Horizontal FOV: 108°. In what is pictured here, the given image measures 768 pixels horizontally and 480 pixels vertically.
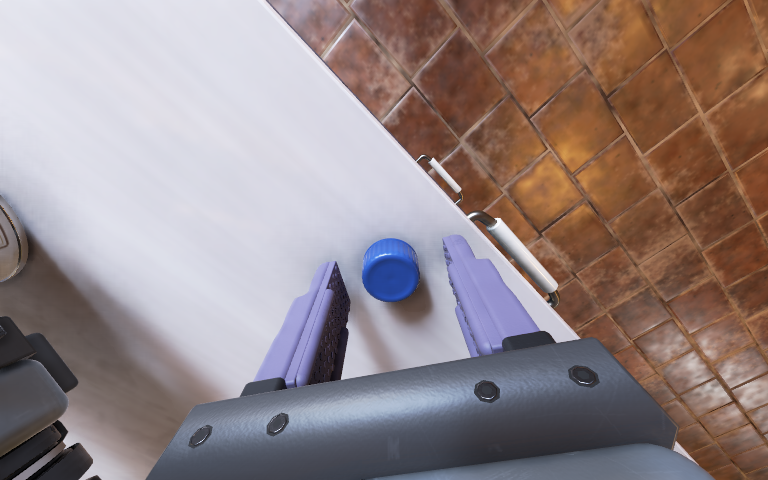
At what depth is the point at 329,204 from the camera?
0.15m

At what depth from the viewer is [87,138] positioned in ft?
0.45

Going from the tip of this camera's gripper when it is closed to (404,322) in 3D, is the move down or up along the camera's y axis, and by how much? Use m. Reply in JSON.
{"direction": "down", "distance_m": 0.036}

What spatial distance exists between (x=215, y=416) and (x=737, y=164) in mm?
1657

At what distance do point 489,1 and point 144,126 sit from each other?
3.445 feet

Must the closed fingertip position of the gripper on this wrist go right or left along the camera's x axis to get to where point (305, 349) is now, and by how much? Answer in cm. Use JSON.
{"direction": "left", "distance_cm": 3.1}

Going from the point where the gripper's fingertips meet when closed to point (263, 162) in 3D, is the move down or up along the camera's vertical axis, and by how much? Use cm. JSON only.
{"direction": "up", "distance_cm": 5.5}

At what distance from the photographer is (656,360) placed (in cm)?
140.7

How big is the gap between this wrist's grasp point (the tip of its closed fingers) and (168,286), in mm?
137

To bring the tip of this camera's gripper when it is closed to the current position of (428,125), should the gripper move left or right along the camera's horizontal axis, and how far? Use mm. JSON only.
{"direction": "right", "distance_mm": 148}

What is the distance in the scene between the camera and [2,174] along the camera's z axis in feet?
0.47

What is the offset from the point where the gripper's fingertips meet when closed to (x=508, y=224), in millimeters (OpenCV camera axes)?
(489, -78, 969)

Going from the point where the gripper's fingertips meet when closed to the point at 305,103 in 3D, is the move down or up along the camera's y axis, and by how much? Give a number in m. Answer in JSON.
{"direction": "up", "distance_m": 0.079}

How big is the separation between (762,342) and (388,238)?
2.23 metres

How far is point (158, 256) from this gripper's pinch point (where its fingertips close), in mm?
135

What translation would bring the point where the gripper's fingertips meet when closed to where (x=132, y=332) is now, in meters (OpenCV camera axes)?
(-0.170, 0.044, 0.033)

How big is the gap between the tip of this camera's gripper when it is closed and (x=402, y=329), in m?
0.05

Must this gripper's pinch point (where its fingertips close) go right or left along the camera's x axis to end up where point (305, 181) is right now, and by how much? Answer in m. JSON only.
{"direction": "left", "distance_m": 0.045}

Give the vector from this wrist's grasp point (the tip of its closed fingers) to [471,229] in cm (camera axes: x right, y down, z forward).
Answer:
(4.2, -2.3, 0.1)

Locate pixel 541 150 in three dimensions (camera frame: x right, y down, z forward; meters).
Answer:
(0.561, -0.319, 1.007)
